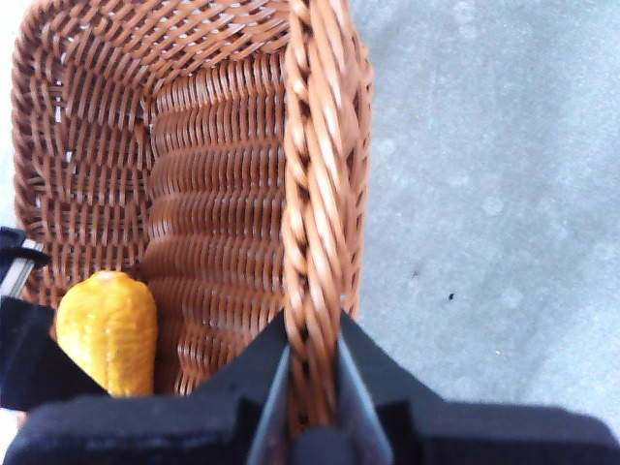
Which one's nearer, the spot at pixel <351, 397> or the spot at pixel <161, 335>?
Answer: the spot at pixel <351, 397>
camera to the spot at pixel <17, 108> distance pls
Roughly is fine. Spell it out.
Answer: nine inches
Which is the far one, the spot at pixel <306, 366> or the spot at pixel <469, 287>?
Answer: the spot at pixel <469, 287>
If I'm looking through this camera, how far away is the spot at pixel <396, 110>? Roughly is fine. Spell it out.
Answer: eleven inches
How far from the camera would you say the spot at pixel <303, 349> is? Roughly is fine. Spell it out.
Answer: four inches
